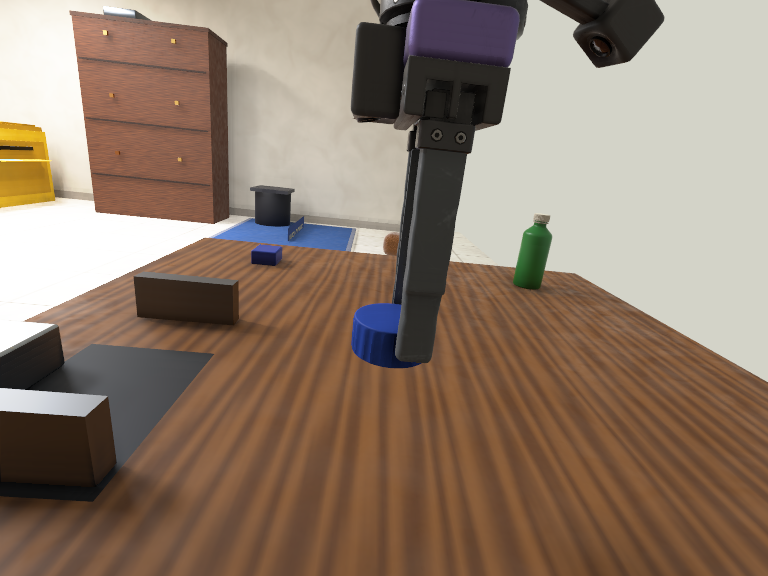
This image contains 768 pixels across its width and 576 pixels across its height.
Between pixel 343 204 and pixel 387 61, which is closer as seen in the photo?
pixel 387 61

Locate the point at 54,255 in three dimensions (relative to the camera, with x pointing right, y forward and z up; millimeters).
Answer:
(-2532, 3001, 250)

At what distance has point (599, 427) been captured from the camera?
0.344 metres

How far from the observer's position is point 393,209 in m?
5.602

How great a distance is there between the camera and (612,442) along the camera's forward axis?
32.6 cm

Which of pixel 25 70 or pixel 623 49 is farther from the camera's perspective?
pixel 25 70

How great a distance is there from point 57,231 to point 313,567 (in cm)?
467.5

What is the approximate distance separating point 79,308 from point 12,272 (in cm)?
297.6

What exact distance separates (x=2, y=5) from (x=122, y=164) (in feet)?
8.316

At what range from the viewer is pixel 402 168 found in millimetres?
5429

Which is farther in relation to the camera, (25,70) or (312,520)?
(25,70)

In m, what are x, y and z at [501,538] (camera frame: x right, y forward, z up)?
(0.069, 0.229, -0.147)

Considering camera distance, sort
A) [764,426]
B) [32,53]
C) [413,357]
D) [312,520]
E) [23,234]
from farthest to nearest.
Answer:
1. [32,53]
2. [23,234]
3. [764,426]
4. [312,520]
5. [413,357]

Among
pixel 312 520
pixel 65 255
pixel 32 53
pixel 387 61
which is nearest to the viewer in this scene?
pixel 387 61

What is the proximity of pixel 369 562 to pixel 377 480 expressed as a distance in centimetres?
5.6

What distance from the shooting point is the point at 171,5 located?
476.9 centimetres

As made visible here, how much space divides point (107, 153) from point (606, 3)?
562.5cm

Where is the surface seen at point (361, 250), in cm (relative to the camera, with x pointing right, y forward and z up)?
(-24.6, 427.0, 41.0)

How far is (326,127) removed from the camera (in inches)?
206.35

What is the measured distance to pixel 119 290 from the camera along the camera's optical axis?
526 millimetres

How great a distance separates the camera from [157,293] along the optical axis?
1.465 feet

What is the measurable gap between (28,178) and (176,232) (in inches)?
88.60

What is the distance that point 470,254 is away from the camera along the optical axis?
4.679 metres
